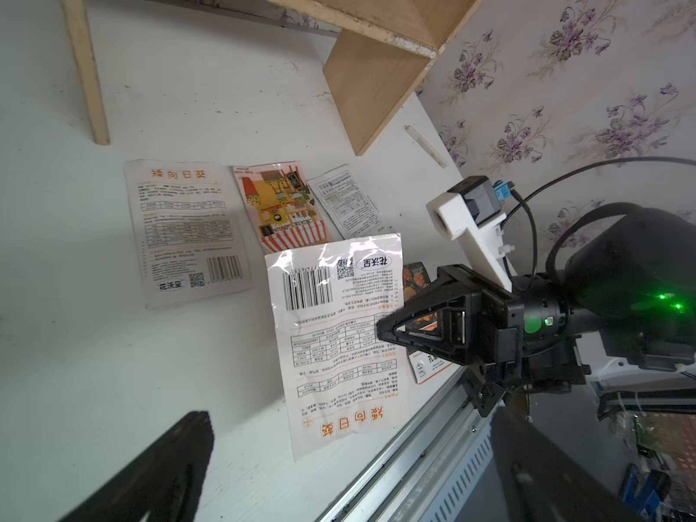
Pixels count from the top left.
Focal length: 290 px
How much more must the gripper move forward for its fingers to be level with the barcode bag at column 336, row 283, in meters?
Around 0.130 meters to go.

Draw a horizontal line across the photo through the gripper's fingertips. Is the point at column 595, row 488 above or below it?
In the photo, the point at column 595, row 488 is below the gripper's fingertips.

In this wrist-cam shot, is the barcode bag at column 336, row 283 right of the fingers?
nope

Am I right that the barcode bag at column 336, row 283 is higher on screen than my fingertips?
Yep.

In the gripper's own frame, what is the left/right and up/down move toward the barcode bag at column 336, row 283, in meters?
You'd move 0.013 meters left and 0.030 meters down.

